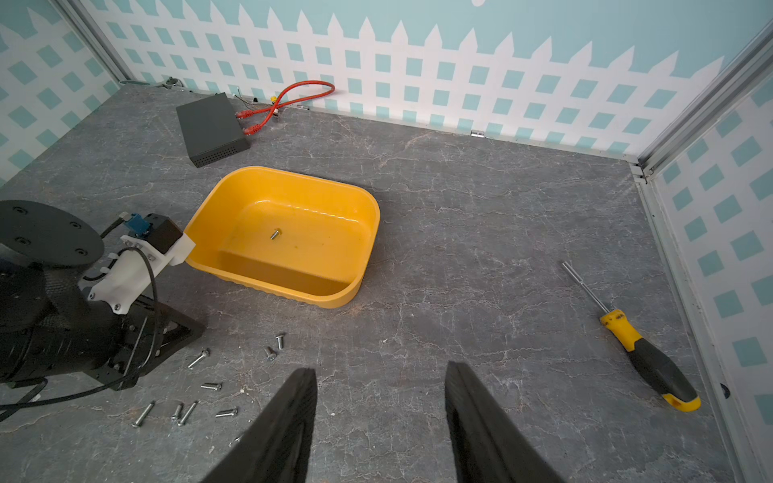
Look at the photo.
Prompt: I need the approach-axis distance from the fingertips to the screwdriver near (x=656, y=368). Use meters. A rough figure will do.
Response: approx. 0.15 m

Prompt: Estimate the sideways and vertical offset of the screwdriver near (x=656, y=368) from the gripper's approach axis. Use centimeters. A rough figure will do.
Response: right 31 cm, down 18 cm

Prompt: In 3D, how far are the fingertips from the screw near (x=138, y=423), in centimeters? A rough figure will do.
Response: approx. 37 cm

